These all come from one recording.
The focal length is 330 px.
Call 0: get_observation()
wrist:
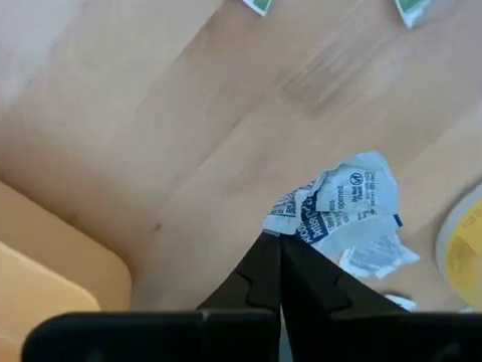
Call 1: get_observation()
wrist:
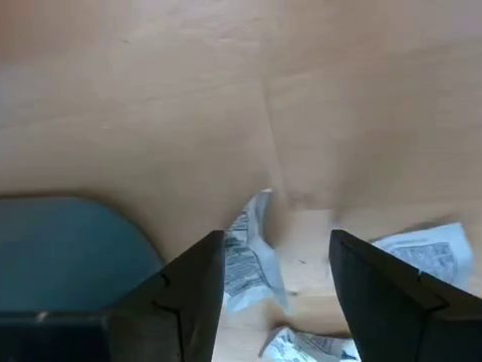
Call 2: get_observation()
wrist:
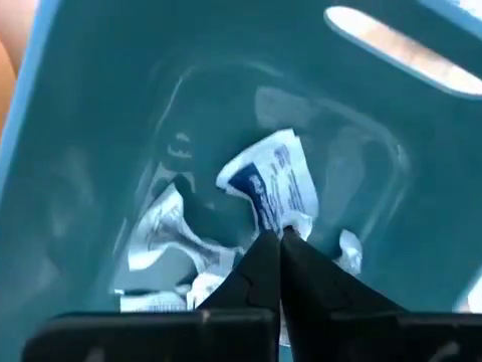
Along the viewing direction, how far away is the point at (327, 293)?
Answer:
2.5 inches
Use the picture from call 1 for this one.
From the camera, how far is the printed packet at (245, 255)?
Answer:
4.5 inches
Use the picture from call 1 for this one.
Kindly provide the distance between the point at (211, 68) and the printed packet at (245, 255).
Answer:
2.5 inches
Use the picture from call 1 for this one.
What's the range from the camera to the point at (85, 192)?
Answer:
5.0 inches
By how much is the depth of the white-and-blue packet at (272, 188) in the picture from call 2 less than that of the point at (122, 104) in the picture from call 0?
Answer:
1.2 inches
